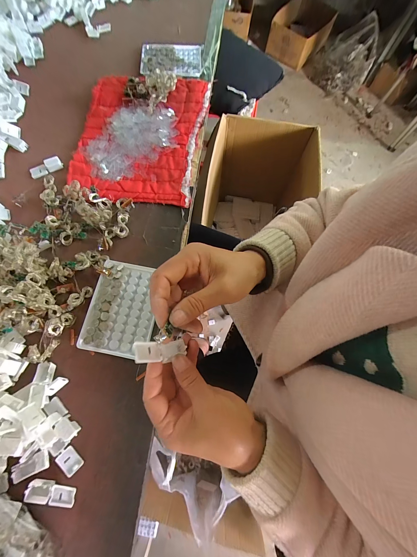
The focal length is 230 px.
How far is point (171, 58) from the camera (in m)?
0.514
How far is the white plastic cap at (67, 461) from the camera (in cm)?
28.5
